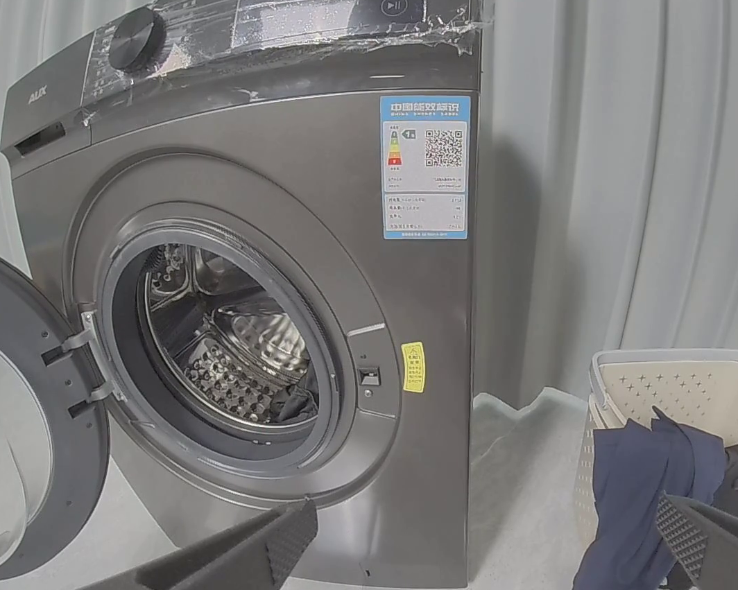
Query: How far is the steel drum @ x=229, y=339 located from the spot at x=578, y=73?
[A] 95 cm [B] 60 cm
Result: [A] 95 cm
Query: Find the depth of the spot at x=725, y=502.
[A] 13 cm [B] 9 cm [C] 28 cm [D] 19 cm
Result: [C] 28 cm
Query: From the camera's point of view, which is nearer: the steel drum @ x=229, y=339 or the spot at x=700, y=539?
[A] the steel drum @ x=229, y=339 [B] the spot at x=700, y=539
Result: [B] the spot at x=700, y=539
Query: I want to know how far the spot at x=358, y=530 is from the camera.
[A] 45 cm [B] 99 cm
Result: [A] 45 cm
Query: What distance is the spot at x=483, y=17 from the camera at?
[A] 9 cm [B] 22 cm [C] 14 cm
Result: [B] 22 cm
